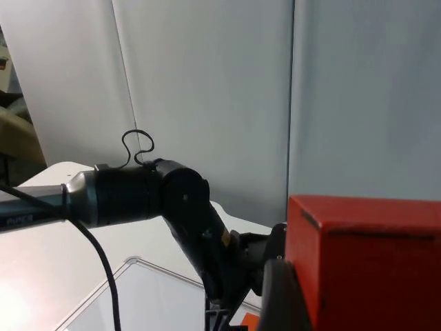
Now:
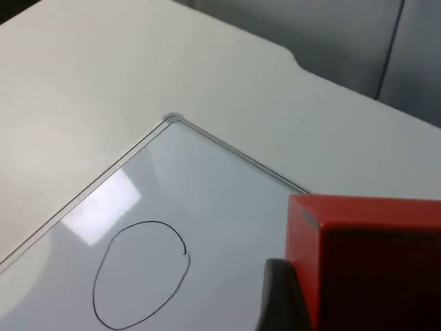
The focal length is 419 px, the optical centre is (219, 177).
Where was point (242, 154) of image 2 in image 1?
[189, 279]
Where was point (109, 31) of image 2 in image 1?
hidden
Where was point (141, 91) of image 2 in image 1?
[105, 243]
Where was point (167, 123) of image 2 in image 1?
[128, 264]
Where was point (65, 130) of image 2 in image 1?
[42, 280]
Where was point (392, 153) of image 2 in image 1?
hidden
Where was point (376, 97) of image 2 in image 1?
hidden
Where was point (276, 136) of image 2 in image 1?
hidden
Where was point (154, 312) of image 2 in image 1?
out of view
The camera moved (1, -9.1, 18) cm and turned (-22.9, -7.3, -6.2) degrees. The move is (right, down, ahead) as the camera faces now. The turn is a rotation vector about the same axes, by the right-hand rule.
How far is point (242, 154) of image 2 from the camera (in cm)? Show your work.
Same point in image 1: (189, 279)
Lens distortion: small
Without the rotation = (189, 279) rotated by (22.9, 7.3, 6.2) degrees = (242, 108)
Shift in y = 108 - 154 = -46 px
Pixels from centre = 108 - 177 = -69 px
Depth = (focal length * move down - pixels from centre * move ahead) / shift = (419 * (-9.1) - (-69) * 18) / (-46) = (-3812.9 - (-1242)) / (-46) = -2570.9 / (-46) = 55.9 cm
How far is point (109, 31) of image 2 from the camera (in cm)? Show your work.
Same point in image 1: hidden, so can't triangulate
Depth ≈ 76.4 cm
